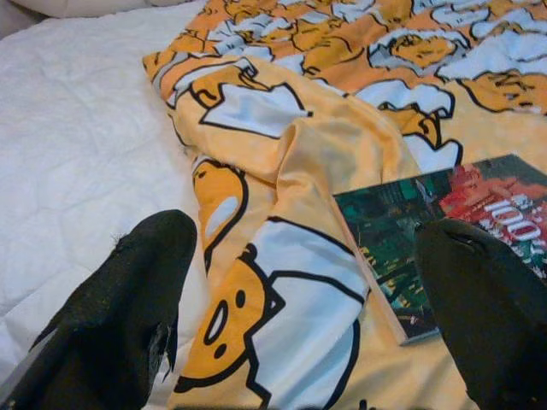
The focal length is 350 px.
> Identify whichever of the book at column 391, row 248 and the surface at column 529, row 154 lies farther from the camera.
surface at column 529, row 154
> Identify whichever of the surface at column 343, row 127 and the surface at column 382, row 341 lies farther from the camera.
surface at column 343, row 127
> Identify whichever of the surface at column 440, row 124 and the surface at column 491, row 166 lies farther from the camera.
surface at column 440, row 124
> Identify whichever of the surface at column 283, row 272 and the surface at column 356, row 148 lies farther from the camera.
surface at column 356, row 148
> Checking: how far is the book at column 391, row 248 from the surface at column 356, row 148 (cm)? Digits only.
11.7
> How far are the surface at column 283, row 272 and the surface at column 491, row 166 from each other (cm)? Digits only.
24.4
